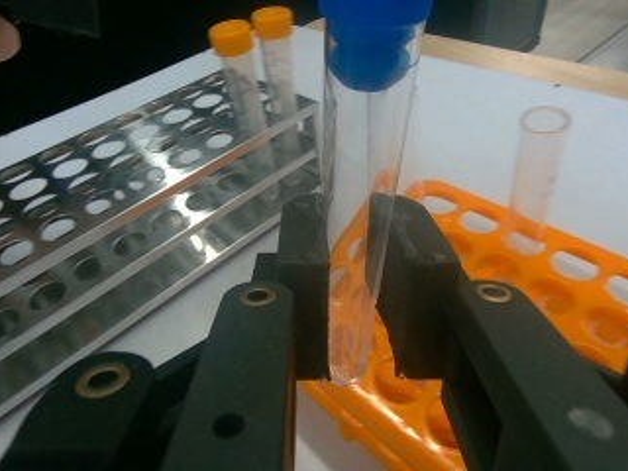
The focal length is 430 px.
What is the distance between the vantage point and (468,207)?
8.26 inches

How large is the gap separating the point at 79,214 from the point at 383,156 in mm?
190

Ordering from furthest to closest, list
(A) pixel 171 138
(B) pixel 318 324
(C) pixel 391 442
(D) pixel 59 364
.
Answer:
(A) pixel 171 138, (D) pixel 59 364, (C) pixel 391 442, (B) pixel 318 324

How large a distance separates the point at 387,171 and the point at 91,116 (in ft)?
1.53

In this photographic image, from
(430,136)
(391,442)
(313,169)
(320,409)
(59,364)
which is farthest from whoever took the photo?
(430,136)

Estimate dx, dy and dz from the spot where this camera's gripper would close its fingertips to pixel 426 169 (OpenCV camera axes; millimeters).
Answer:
(74, -55, 204)

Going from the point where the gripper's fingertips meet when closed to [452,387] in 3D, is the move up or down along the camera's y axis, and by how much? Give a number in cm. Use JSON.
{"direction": "down", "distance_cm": 2.2}

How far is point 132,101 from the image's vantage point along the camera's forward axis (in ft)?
1.52

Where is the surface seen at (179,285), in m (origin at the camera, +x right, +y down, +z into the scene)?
(-0.079, 0.029, 0.251)

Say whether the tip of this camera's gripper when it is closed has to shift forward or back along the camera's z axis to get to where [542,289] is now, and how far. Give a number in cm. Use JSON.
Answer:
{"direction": "forward", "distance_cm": 6.1}

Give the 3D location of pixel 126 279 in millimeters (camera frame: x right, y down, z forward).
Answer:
(-98, 23, 223)

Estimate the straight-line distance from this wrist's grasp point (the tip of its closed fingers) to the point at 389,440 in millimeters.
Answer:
69

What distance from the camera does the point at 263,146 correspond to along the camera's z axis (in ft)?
0.84

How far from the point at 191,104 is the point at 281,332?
0.25 m

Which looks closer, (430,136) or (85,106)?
(430,136)

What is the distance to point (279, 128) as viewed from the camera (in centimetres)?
24.9

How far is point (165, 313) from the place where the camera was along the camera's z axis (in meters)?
0.25

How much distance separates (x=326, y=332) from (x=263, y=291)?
1.6cm

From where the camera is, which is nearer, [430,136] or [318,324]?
[318,324]

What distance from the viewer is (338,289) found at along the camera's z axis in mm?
85

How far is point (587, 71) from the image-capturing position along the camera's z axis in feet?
1.43

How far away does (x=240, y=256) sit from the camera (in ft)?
0.90

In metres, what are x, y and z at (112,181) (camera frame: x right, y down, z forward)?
(-0.106, -0.028, 0.225)

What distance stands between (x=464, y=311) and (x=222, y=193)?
203mm

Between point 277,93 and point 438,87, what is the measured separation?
22.2 cm

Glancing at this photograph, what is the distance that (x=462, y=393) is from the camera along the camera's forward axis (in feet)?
0.25

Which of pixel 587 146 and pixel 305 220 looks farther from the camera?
pixel 587 146
